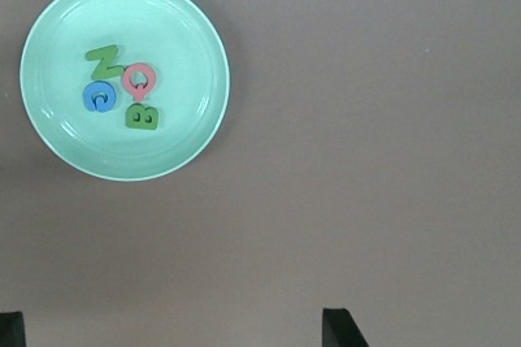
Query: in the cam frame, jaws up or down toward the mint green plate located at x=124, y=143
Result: up
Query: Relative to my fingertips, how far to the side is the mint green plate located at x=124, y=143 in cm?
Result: 7.1 left
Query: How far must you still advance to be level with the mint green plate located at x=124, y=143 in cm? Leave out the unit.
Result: 36.0
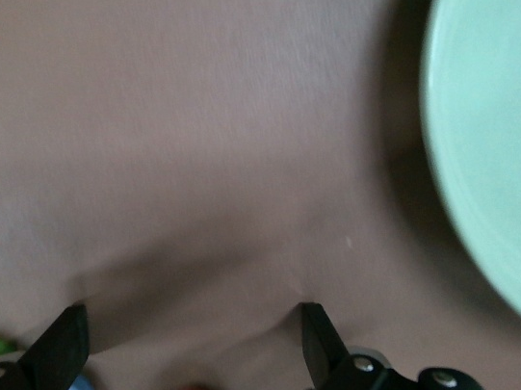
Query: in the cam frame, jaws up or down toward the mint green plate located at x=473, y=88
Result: up
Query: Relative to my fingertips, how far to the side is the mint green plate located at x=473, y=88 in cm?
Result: 10.2 right
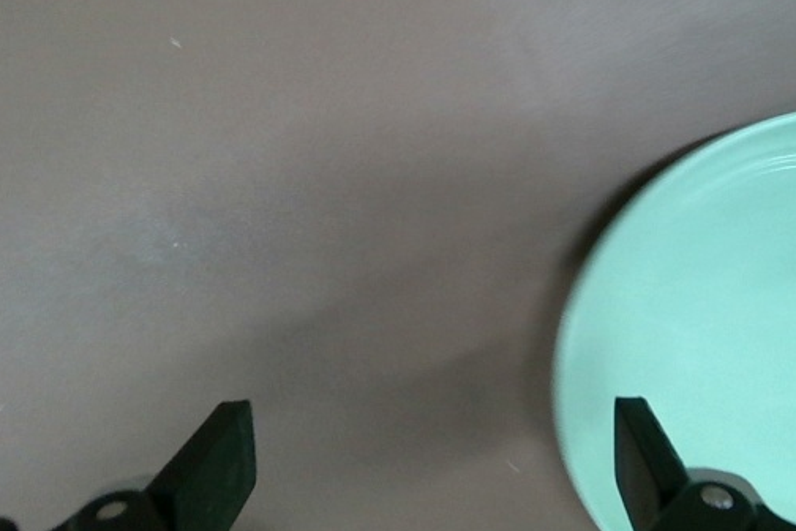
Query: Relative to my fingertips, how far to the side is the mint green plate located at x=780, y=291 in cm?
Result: 13.3 right
